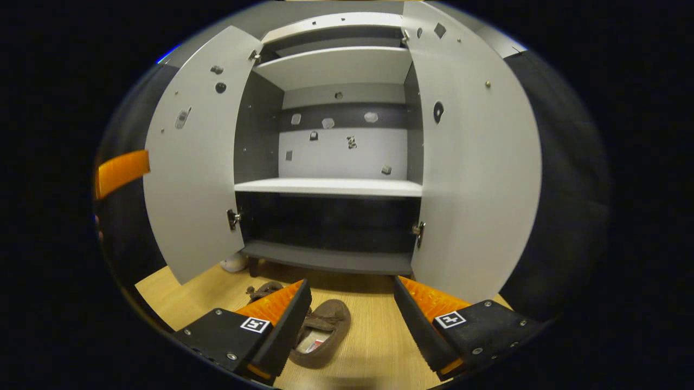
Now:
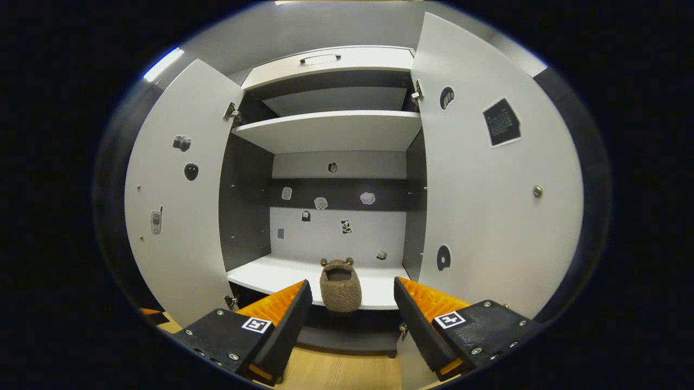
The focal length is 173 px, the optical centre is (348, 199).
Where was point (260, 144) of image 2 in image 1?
[274, 81]
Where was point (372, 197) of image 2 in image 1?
[375, 116]
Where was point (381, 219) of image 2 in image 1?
[385, 134]
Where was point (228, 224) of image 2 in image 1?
[244, 139]
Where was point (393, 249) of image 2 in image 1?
[397, 163]
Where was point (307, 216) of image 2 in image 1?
[314, 136]
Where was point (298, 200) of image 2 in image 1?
[306, 124]
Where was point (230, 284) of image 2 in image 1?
[236, 193]
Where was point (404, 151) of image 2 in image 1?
[401, 83]
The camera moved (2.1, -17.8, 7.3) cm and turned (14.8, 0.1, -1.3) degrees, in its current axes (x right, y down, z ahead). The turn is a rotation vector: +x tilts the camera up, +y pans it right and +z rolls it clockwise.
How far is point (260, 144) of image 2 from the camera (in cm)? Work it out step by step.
Match in image 1: (274, 81)
Lens distortion: too large to triangulate
Depth by eye ~ 49.9 cm
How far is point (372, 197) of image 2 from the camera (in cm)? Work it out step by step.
Match in image 1: (375, 116)
Lens distortion: too large to triangulate
Depth by eye ~ 58.7 cm
